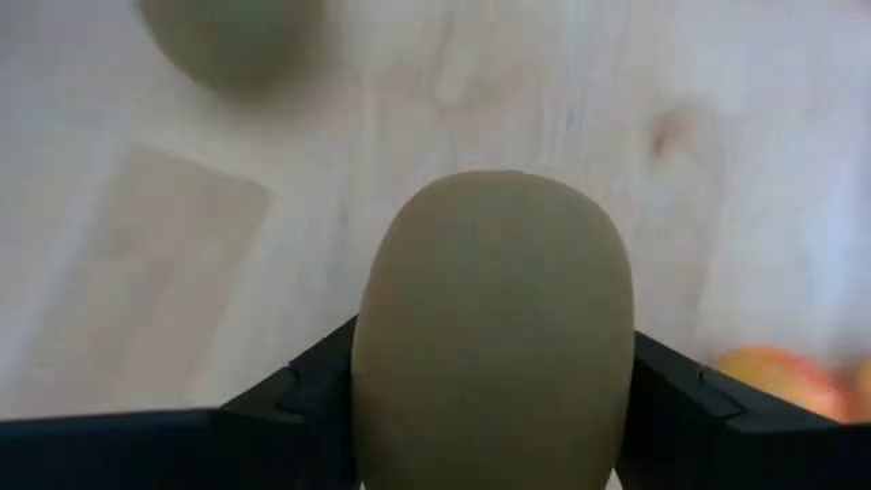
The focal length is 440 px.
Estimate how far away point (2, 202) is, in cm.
13.1
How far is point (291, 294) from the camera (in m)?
0.132
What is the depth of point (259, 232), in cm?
13.5
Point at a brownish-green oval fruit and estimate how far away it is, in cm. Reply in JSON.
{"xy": [491, 369], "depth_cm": 6.9}
